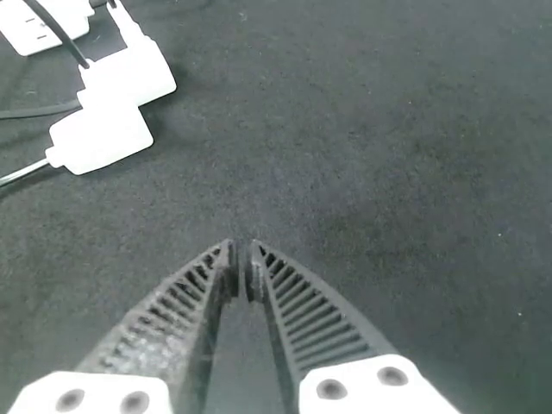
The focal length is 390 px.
Input: Please tell me the depth of the surface at (366, 228) as seen from the camera. Give it in millimetres.
Output: 203
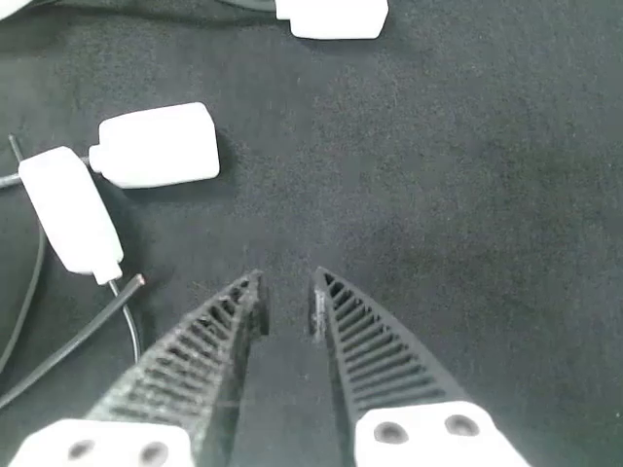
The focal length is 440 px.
Input: Please tell me the depth of the surface at (91, 429) as seen from the camera. Give it in millimetres.
Output: 75
